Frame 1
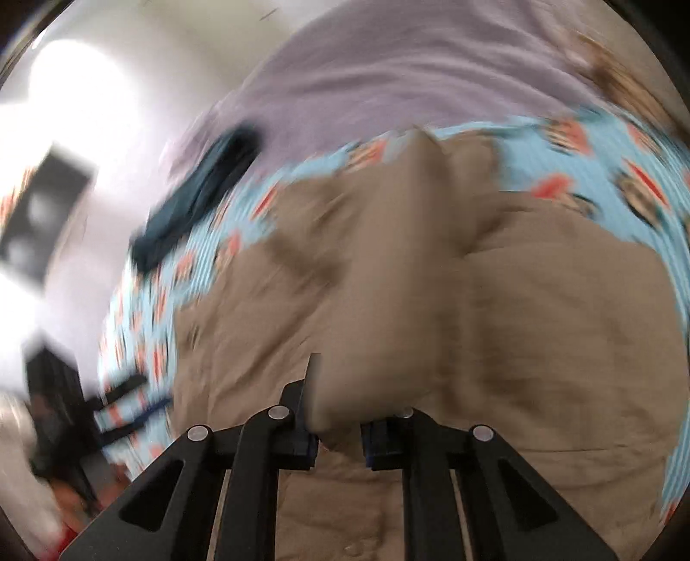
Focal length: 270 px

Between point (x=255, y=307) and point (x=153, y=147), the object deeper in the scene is point (x=153, y=147).
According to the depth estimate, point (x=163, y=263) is 52.5 centimeters from the camera.
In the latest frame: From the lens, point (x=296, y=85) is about 52.1 centimeters away.
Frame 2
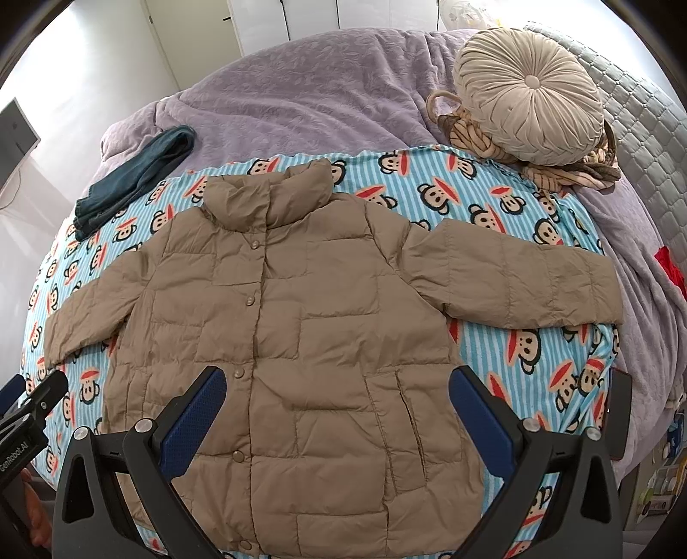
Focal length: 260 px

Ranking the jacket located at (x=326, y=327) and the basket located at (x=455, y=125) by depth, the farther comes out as the basket.
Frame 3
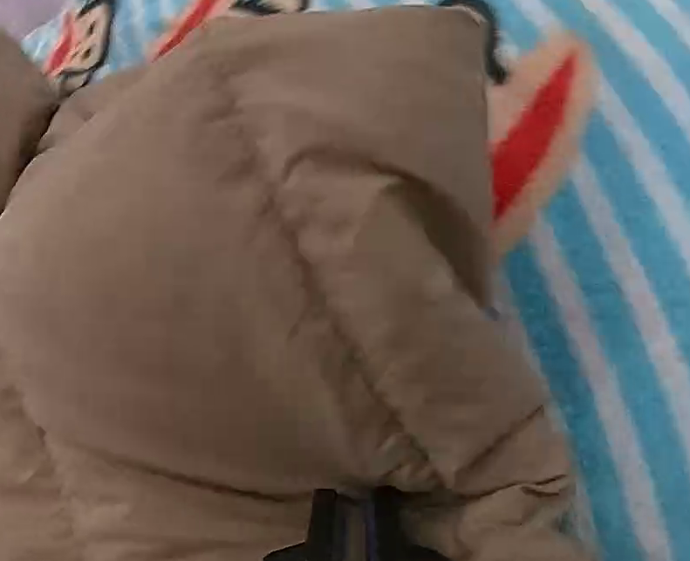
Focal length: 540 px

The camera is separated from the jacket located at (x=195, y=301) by 10.2 centimeters.
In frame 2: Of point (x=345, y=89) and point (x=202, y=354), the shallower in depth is point (x=202, y=354).
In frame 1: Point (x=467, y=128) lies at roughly 28.5 centimeters from the camera.
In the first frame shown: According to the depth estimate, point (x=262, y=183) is 43.1 centimeters from the camera.
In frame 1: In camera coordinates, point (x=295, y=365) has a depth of 22.1 centimeters.
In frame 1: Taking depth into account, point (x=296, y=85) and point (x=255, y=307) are 61.0 centimeters apart.
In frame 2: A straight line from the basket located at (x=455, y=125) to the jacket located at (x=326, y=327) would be 51.2 centimeters long.
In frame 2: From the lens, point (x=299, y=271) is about 37.2 centimeters away.
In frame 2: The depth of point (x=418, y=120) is 52.6 centimeters.
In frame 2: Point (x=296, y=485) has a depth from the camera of 22.7 centimeters.
